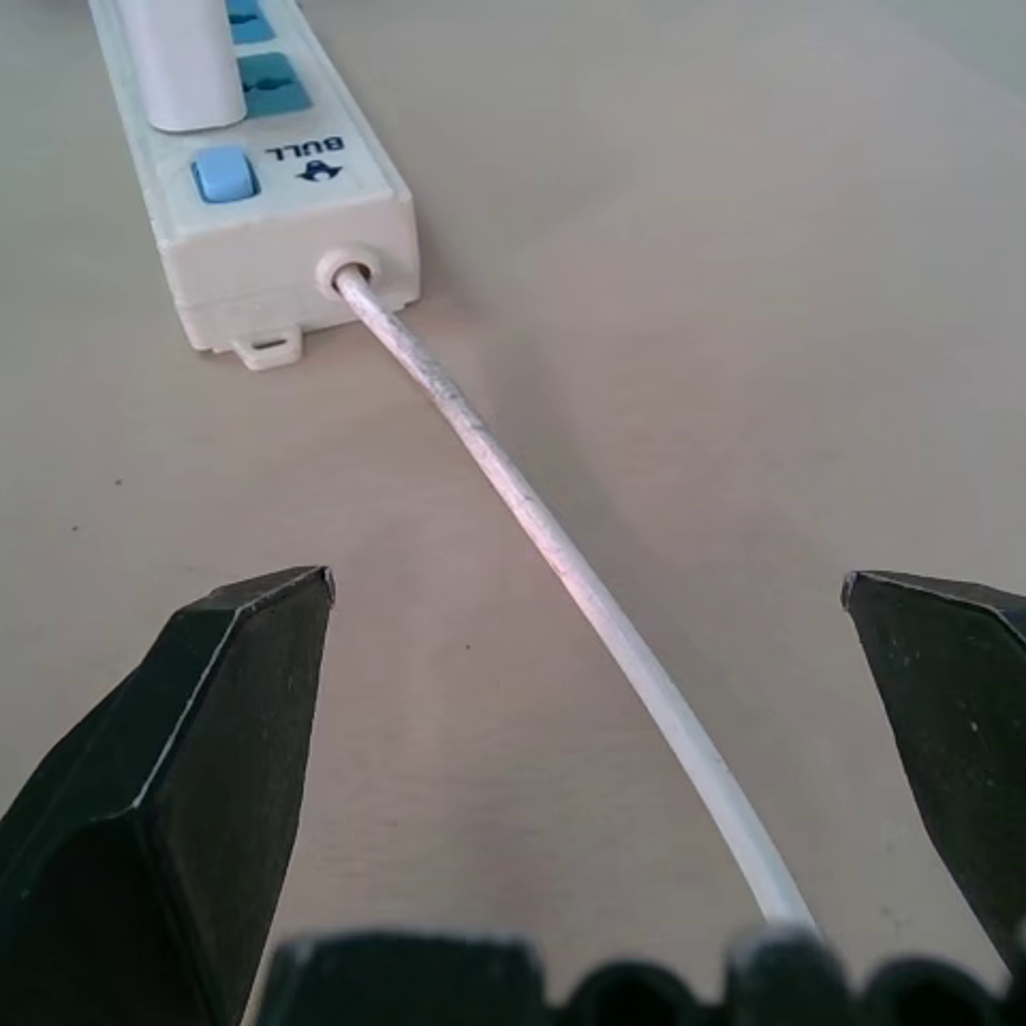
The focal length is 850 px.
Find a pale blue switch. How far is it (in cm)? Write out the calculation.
Location: (223, 172)
Endpoints: (198, 182), (251, 166)
Size in the image = √((251 - 198)² + (182 - 166)²) = 55 px
Physical size ≈ 1.2 cm
Distance from the camera = focal length · physical size / size in the image = 850 · 1.2 / 55 = 18.5 cm
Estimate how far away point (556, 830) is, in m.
0.133
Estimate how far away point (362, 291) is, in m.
0.199
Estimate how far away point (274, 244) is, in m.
0.192
